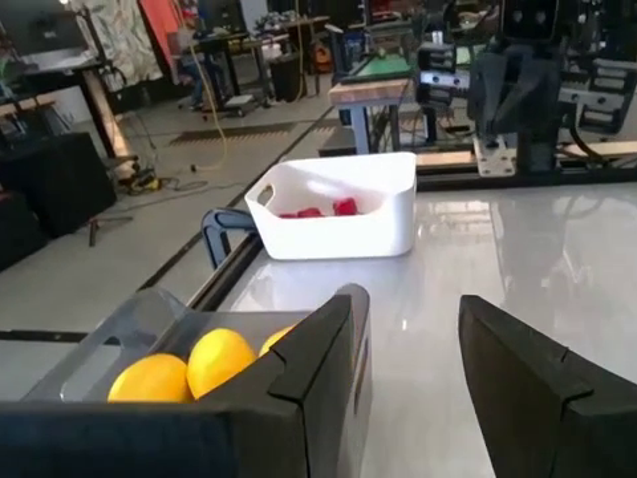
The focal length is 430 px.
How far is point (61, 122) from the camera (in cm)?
317.0
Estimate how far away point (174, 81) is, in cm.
479.8
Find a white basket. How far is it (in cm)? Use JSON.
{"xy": [373, 178], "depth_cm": 57.1}
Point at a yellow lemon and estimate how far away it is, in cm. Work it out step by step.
Location: (151, 380)
Endpoints: (117, 377), (185, 377)
Apparent size = 185 - 117 = 68 px
Physical size: about 4.7 cm
Distance = focal length * physical size / apparent size = 430 * 4.7 / 68 = 29.7 cm
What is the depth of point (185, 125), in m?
4.943
